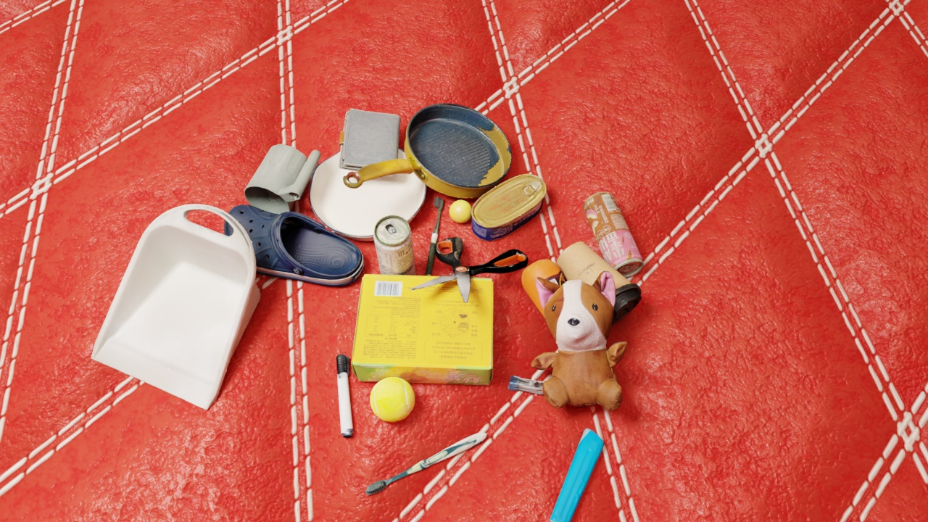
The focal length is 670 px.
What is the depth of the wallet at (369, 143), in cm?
118.7
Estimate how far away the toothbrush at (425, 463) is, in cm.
95.6
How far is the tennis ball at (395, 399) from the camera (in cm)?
97.8
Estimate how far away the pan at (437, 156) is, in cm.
114.2
